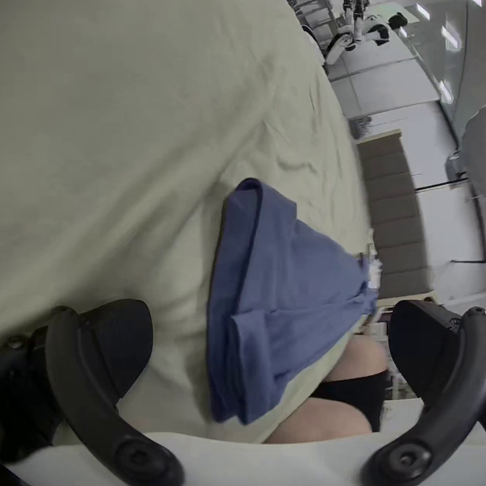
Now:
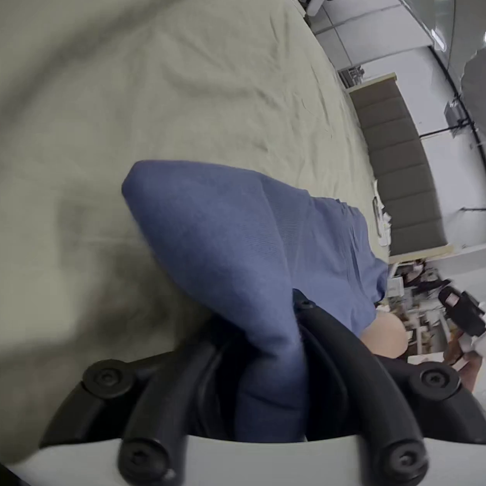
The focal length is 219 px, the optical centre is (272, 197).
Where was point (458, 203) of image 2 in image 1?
[448, 255]
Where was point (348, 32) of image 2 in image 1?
[362, 82]
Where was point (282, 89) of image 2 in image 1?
[317, 156]
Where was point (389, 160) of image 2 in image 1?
[386, 211]
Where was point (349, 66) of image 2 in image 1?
[359, 115]
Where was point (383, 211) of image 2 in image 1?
[376, 258]
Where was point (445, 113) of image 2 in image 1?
[445, 167]
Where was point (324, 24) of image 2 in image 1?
[340, 72]
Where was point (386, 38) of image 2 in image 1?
[396, 92]
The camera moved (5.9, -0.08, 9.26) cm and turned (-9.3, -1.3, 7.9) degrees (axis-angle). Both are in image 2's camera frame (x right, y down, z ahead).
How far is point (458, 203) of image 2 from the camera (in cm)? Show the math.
Match in image 1: (448, 255)
Lens distortion: too large to triangulate
Depth by eye ≈ 567.2 cm
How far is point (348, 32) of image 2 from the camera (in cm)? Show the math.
Match in image 1: (362, 82)
Lens distortion: too large to triangulate
Depth by eye ≈ 261.4 cm
